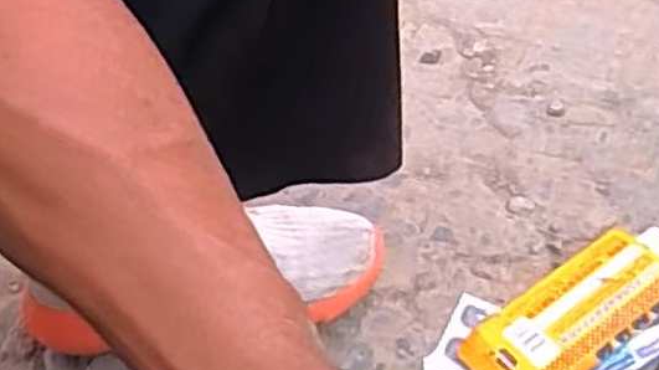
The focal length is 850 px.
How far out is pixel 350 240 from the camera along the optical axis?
628 mm

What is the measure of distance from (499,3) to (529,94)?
121 mm

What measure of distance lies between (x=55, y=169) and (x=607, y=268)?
19.10 inches

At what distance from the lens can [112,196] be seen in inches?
10.57

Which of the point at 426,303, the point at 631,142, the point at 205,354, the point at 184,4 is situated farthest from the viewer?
the point at 631,142

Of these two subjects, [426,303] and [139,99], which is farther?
[426,303]

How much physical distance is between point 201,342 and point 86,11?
0.112m

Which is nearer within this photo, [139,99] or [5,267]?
[139,99]

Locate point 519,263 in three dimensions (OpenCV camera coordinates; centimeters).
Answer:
(15.3, 6.4, 69.0)

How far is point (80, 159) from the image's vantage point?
0.267 m

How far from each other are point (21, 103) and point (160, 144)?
0.044 metres

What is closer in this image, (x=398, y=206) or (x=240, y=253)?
(x=240, y=253)

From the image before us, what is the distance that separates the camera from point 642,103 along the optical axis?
0.770 m

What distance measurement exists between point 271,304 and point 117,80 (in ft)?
0.285

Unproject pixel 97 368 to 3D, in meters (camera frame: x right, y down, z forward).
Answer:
(-0.184, 0.145, 0.671)

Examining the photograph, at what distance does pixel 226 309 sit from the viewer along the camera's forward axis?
0.884 ft

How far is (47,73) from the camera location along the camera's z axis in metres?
0.266

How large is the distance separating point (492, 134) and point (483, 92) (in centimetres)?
5.0

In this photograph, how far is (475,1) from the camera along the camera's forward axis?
2.816 ft

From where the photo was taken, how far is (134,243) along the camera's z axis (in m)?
0.270

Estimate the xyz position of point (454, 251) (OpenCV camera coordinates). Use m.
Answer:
(0.103, 0.055, 0.702)

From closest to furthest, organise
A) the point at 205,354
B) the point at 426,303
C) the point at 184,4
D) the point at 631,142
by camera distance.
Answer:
the point at 205,354 → the point at 184,4 → the point at 426,303 → the point at 631,142

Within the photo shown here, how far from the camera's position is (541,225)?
70.9 cm
